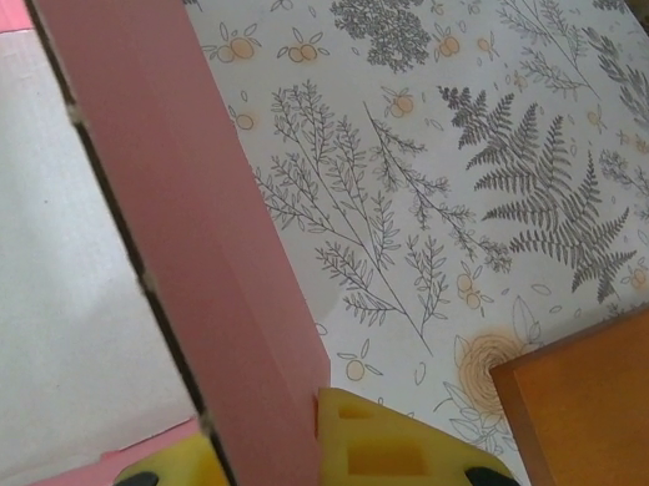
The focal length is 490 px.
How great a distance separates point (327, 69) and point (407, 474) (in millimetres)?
233

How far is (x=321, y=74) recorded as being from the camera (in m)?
0.27

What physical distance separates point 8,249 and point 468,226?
224mm

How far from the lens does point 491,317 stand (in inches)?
10.34

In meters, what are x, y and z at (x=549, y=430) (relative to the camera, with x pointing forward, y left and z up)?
(0.237, -0.107, -0.089)

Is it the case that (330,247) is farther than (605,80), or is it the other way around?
(605,80)

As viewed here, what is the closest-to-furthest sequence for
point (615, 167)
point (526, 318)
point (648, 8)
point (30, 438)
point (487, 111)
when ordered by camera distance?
point (30, 438)
point (526, 318)
point (487, 111)
point (615, 167)
point (648, 8)

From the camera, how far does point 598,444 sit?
24.4cm

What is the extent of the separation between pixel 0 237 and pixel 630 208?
0.35m

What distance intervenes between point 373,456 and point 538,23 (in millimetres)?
347

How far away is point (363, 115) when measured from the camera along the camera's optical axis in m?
0.27

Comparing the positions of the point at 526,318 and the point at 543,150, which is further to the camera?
the point at 543,150

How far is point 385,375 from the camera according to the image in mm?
235

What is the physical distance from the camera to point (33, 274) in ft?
0.64

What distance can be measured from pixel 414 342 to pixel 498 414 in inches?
2.25

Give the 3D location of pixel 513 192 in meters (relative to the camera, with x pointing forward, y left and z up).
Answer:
(0.289, -0.110, 0.030)

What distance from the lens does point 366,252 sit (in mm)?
247

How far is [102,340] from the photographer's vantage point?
19.7cm

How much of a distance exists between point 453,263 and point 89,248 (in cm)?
18.0

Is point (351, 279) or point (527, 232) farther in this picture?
point (527, 232)

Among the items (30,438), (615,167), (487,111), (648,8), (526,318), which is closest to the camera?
(30,438)

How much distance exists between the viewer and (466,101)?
11.57 inches

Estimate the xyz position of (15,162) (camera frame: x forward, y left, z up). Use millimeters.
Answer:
(202, 133, 35)
